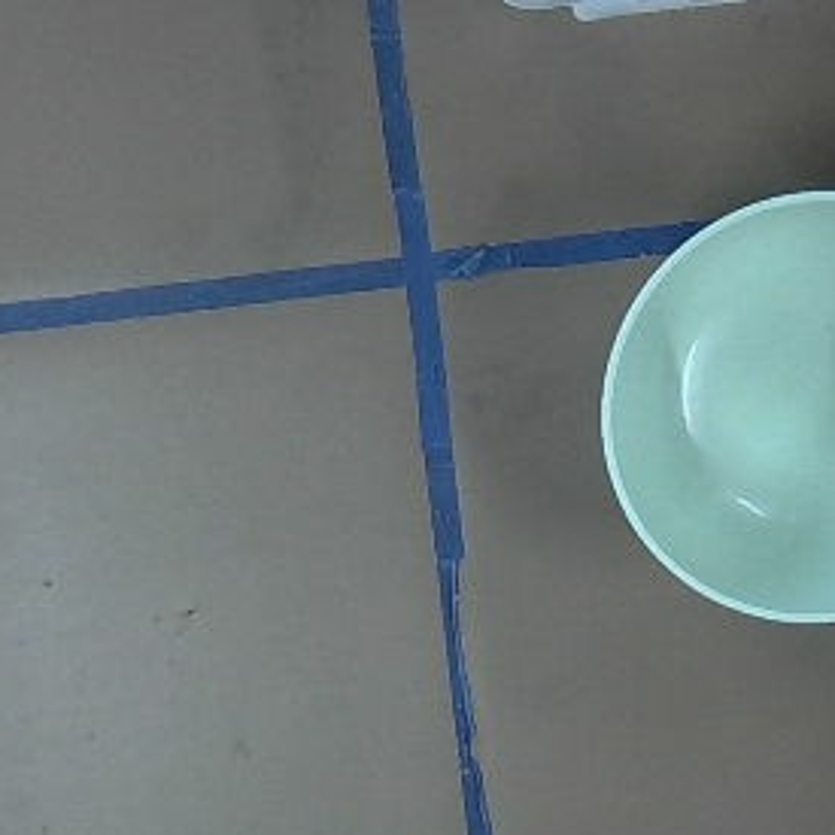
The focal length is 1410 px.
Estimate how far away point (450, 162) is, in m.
0.48
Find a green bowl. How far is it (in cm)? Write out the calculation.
Pixel: (818, 414)
Endpoints: (818, 192), (818, 620)
Size in pixels = 620 - 192 = 428 px
True size ≈ 13.4 cm
Depth = focal length * true size / size in pixels = 1410 * 13.4 / 428 = 44.1 cm
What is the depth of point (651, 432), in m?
0.47
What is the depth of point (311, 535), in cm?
49.6
